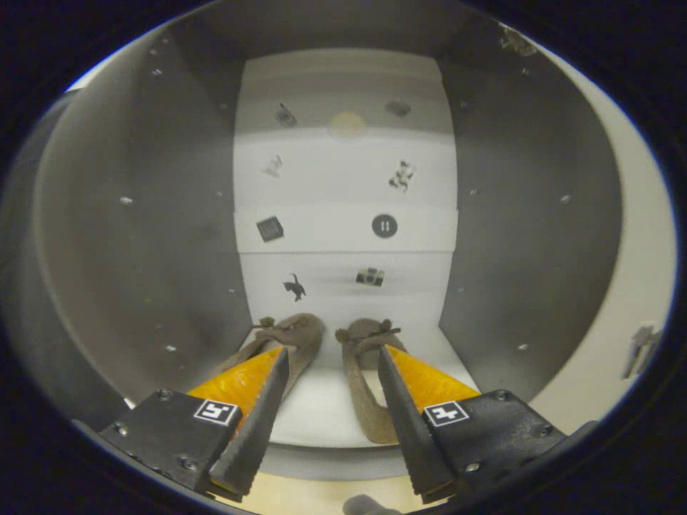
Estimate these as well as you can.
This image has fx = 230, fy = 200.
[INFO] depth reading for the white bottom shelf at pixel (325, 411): 7.9 inches.
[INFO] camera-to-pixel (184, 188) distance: 7.5 inches.
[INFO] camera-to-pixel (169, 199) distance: 6.7 inches.
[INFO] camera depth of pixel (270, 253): 12.7 inches.
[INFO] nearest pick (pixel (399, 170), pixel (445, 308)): Pixel (399, 170).
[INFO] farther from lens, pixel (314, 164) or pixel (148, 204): Pixel (314, 164).
